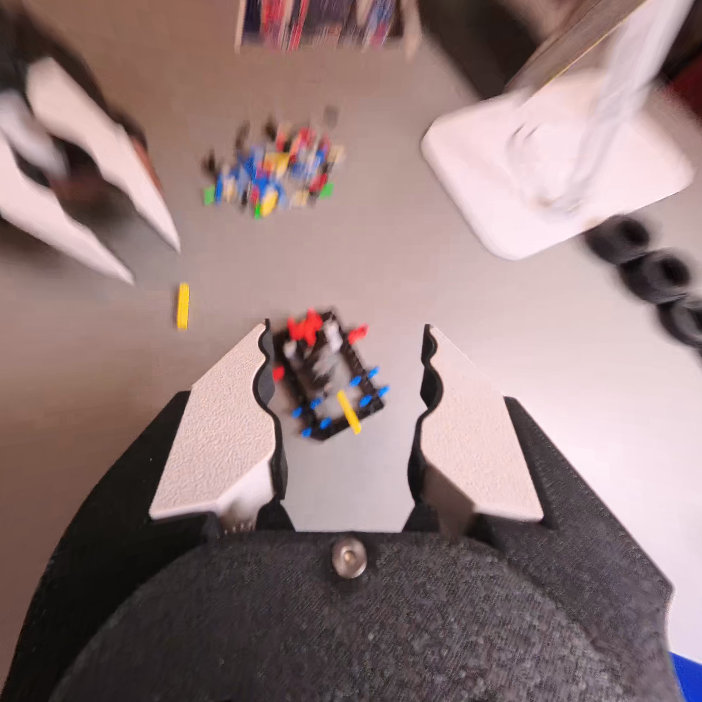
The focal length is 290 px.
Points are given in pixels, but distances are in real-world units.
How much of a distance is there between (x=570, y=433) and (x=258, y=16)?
541 mm

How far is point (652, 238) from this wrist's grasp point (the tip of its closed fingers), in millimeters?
283

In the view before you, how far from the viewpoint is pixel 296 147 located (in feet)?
0.93

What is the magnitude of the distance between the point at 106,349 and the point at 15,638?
0.596ft

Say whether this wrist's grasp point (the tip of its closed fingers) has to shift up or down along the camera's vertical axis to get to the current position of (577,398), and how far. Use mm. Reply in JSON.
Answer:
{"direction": "down", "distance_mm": 52}

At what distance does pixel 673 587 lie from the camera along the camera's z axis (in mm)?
195

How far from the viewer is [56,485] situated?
0.661 ft

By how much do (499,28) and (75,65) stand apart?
1.445 feet

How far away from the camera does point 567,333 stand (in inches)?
9.70

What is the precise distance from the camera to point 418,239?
0.27m

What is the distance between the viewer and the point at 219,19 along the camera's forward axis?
33.9cm

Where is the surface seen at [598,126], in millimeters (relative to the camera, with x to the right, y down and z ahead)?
(173, -157, 206)

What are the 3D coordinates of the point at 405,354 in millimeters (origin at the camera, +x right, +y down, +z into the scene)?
(44, 3, 237)

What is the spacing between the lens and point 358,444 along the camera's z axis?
0.22m

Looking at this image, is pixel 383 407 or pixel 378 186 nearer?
pixel 383 407

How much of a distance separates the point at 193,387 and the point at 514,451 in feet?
0.30

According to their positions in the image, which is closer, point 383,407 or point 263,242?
point 383,407

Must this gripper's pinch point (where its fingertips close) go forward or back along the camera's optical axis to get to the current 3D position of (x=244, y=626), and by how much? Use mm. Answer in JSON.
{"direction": "back", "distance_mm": 110}

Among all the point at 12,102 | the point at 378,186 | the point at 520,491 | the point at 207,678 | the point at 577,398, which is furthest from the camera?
the point at 378,186

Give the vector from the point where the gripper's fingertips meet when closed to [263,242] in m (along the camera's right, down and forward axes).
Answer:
(-0.078, -0.082, 0.109)

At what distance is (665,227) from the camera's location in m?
0.28

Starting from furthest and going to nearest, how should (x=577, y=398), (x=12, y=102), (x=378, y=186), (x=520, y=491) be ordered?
(x=378, y=186) > (x=577, y=398) > (x=12, y=102) > (x=520, y=491)

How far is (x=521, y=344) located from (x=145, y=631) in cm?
26.7

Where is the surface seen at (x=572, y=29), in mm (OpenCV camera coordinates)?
(118, -171, 157)

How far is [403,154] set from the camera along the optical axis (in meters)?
0.29

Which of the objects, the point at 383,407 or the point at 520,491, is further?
the point at 383,407

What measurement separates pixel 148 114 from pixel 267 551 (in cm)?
41.4
